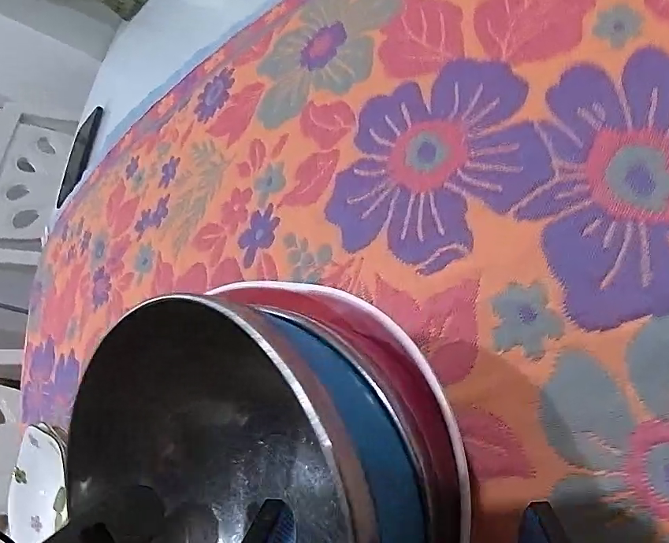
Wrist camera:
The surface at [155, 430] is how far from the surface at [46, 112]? approx. 0.966 meters
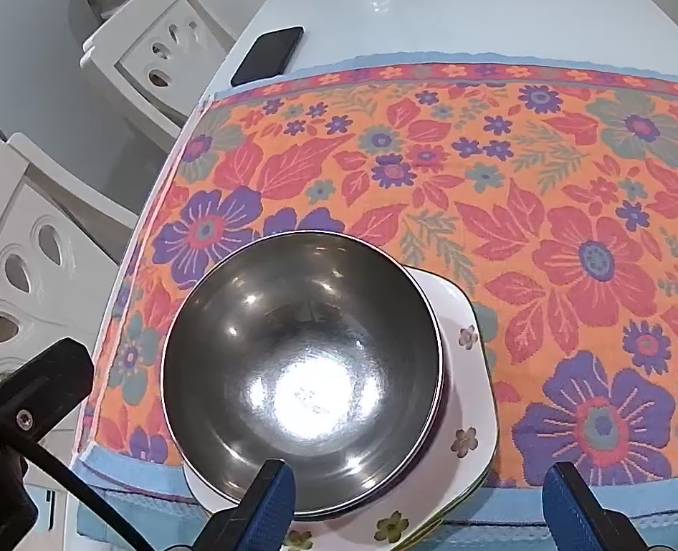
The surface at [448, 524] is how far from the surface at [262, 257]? approx. 0.184 meters
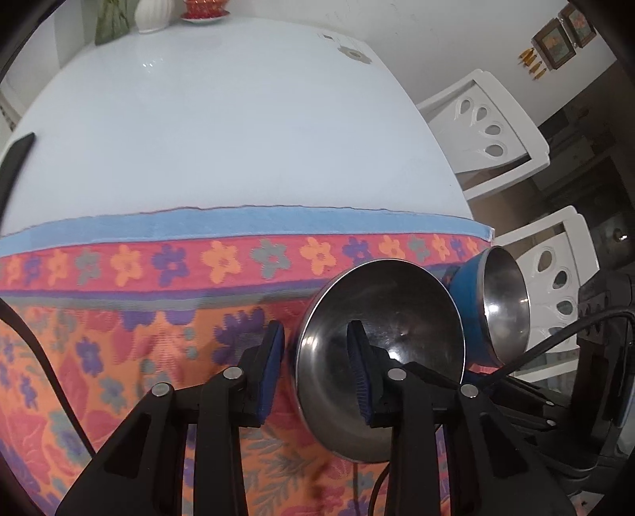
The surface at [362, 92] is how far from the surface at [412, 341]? approx. 0.382 meters
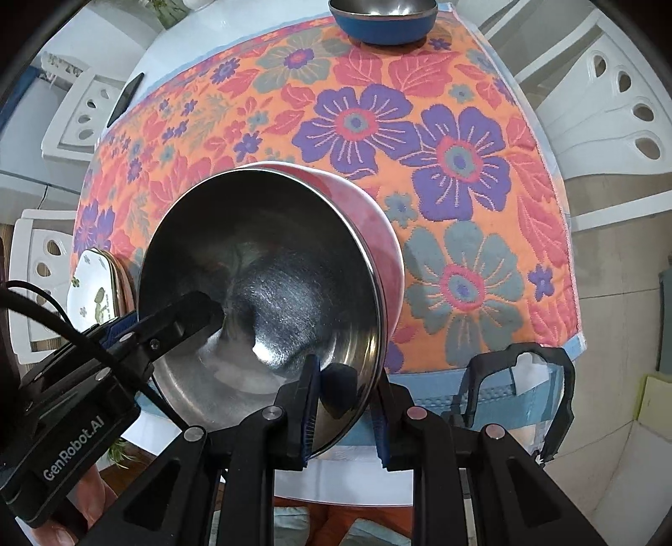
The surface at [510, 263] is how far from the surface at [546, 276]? approx. 0.036 meters
